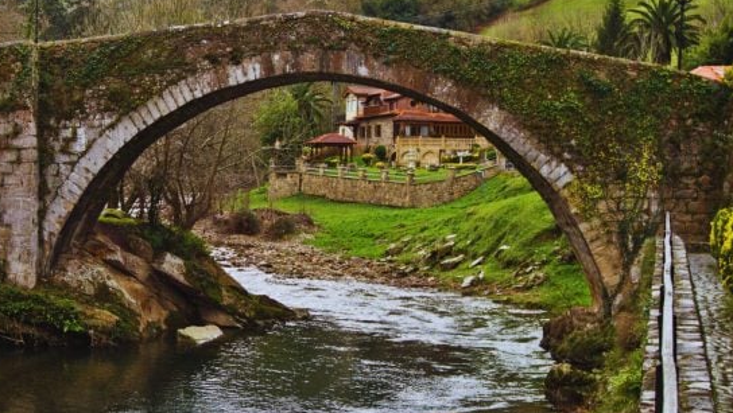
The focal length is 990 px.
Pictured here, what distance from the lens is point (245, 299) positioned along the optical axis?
76.0 feet

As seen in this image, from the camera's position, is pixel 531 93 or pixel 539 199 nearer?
pixel 531 93

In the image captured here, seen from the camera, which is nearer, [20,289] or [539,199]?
[20,289]

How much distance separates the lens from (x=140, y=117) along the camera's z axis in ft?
64.2

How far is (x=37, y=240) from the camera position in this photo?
20076 mm

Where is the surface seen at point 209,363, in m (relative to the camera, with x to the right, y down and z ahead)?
(-2.90, 2.91, 18.21)

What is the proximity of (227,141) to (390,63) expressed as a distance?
1120 cm

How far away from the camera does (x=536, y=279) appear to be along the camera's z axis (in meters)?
28.0

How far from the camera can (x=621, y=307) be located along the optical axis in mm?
16749

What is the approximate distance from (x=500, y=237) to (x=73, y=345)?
17230 mm

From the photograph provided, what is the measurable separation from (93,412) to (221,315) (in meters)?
7.94

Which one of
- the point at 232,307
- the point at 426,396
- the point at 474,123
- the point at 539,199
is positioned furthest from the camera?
the point at 539,199

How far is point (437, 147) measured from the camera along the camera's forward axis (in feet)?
211

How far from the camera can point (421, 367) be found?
18.0 meters

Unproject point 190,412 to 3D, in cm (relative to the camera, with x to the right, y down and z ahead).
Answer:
(-261, 306, 1460)

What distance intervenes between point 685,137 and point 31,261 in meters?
13.1

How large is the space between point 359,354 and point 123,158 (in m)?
6.46

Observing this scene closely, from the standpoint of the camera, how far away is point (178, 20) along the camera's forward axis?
3203cm

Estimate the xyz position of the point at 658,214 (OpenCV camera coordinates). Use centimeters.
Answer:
(541, 15, 1831)

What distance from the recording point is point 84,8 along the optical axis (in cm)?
5091

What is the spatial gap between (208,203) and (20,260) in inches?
321

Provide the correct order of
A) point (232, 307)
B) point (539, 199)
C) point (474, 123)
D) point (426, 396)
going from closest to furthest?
point (426, 396) < point (474, 123) < point (232, 307) < point (539, 199)

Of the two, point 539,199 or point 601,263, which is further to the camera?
point 539,199
